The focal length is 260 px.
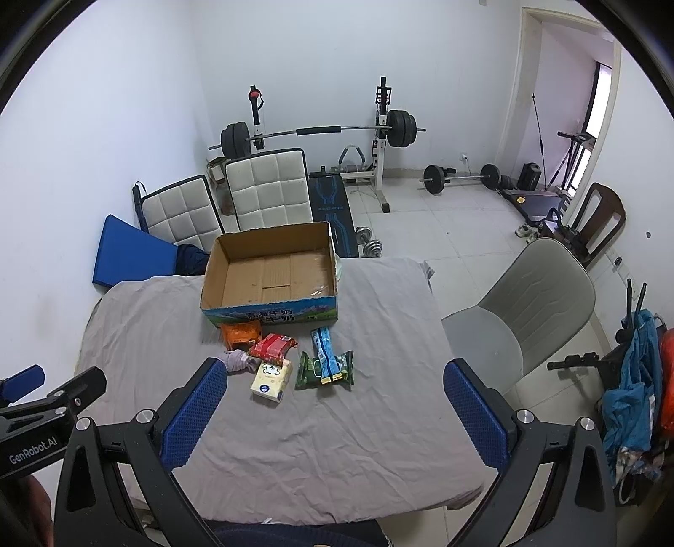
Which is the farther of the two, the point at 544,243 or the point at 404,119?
the point at 404,119

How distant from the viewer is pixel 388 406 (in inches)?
20.41

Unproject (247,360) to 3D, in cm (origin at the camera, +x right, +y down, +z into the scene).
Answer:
(-21.3, 18.1, 57.3)

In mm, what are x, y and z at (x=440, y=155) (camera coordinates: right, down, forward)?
(1078, -1334, 2266)

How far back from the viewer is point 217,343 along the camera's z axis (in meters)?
0.618

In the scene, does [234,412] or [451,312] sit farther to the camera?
[451,312]

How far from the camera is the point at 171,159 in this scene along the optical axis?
125.7cm

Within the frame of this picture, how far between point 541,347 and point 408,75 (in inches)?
86.91

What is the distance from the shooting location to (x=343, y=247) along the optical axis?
5.570 ft

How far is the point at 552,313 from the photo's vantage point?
697mm

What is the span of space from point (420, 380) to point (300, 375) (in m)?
0.278

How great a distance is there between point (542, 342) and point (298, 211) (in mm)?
1303

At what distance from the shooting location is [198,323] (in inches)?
25.69

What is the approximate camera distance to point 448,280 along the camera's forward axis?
1628mm

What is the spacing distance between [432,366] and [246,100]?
7.414 ft

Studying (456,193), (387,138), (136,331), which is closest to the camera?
(136,331)

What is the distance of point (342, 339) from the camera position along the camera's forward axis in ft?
2.058

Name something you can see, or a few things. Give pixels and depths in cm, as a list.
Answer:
- orange packet (241,333): 60.7 cm
- open cardboard box (270,269): 75.3 cm
- blue packet (325,354): 57.4 cm
- red packet (273,347): 55.5 cm
- barbell rack (320,131): 174.6 cm
- cream tissue pack (272,380): 53.4 cm
